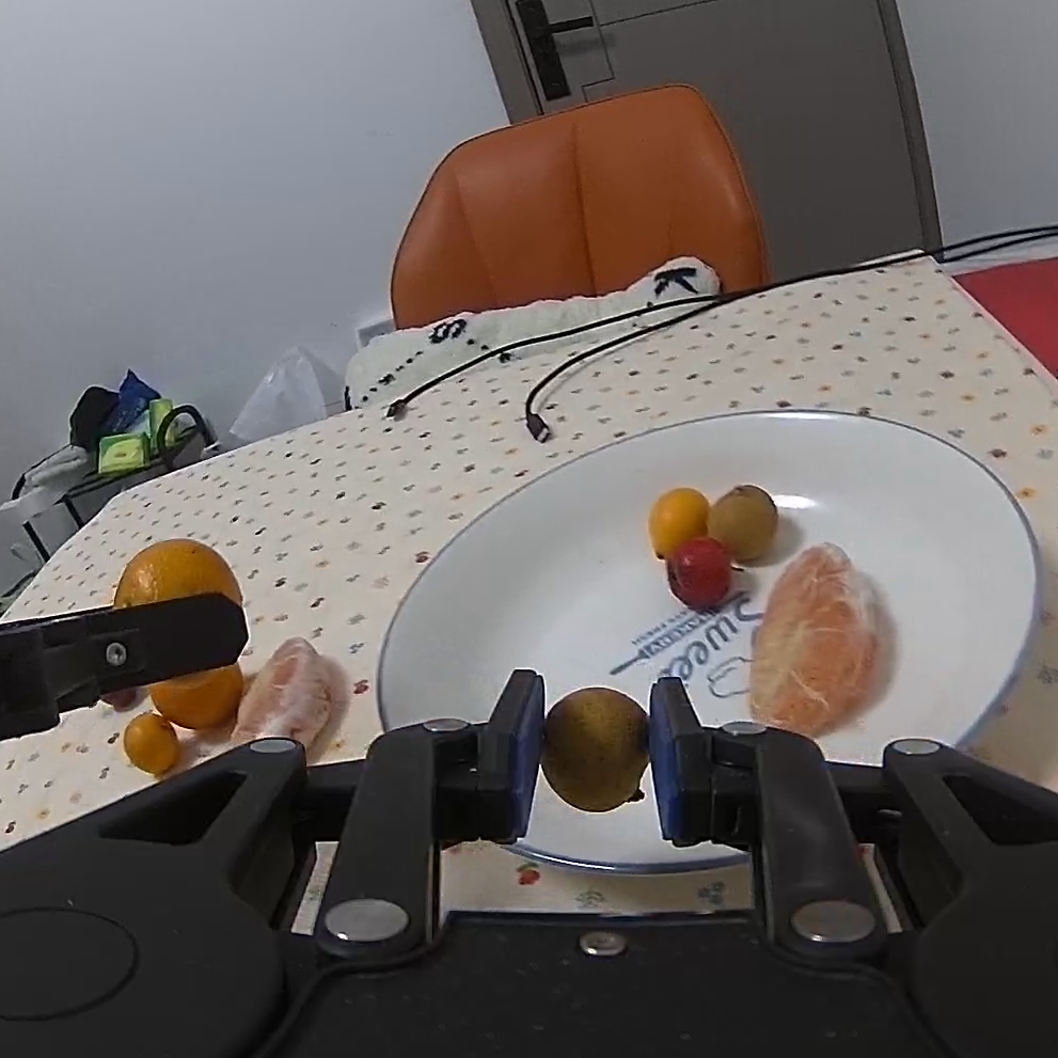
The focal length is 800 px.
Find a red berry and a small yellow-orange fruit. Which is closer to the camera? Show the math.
Red berry: at (700, 569), depth ≈ 27.0 cm
Small yellow-orange fruit: at (678, 520), depth ≈ 29.7 cm
Depths: 27.0 < 29.7
Answer: red berry
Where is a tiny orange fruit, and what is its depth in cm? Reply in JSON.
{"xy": [152, 742], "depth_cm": 27.7}
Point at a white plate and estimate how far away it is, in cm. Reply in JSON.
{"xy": [952, 523], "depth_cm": 24.2}
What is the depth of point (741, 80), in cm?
153.5
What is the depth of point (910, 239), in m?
1.707
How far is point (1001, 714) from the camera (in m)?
0.204
